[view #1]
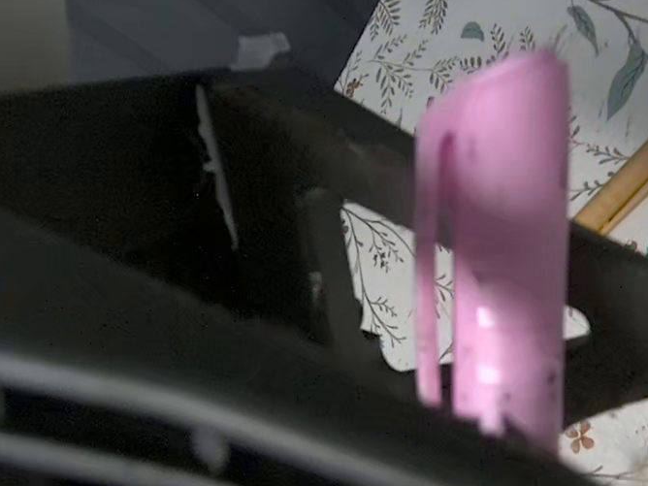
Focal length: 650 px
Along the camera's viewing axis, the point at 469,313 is 7 centimeters out.
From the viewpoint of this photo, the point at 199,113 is 11 centimeters away.
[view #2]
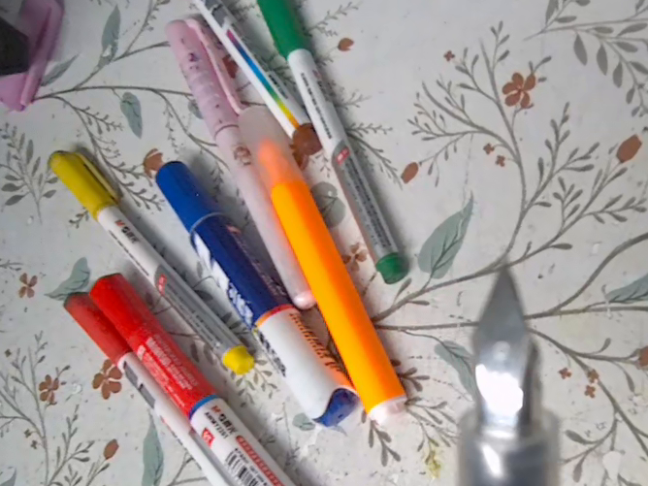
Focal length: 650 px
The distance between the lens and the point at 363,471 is 25 centimeters.
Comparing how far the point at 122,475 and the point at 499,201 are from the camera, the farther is the point at 122,475.
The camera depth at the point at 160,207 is 33 centimeters.
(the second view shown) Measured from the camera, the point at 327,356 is 25 centimeters away.
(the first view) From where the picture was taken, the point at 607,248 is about 8 centimeters away.
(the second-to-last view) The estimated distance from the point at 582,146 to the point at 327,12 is 29 centimeters.
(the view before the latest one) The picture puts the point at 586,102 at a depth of 33 centimeters.
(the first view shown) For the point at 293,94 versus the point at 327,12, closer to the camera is the point at 293,94.
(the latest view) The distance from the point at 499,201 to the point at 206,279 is 13 centimeters.
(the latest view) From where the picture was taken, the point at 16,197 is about 38 centimeters away.
